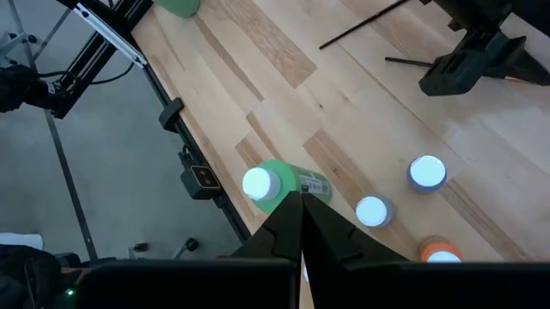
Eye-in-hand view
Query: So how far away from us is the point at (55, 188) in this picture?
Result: Maybe 214.5 centimetres.
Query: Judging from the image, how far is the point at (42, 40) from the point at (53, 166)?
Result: Close to 132.5 centimetres.
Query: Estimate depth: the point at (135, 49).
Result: Estimated at 57.5 centimetres.
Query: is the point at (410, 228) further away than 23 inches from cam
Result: nope
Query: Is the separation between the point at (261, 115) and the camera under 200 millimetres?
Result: nope
